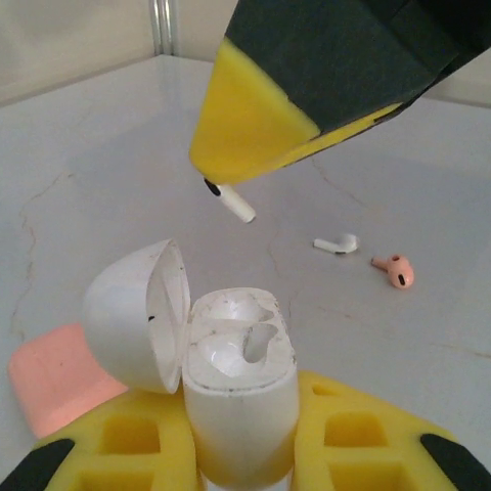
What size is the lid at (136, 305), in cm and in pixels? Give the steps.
Actual size ≈ 2.6 cm
Endpoints: (129, 386), (141, 250)
Size in pixels = √((141 − 129)² + (386 − 250)²) = 137 px
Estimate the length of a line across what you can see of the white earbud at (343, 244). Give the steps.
Actual size ≈ 2.9 cm
Endpoints: (317, 248), (358, 242)
Size in pixels = √((358 − 317)² + (248 − 242)²) = 41 px
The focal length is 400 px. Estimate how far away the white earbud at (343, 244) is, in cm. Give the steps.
Distance from the camera = focal length × actual size ÷ size in pixels = 400 × 2.9 ÷ 41 = 28.3 cm
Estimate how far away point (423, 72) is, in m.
0.099
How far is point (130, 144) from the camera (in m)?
0.432
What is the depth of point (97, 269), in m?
0.274
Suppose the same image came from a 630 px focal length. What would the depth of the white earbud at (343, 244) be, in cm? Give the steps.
Distance from the camera = focal length × actual size ÷ size in pixels = 630 × 2.9 ÷ 41 = 44.6 cm
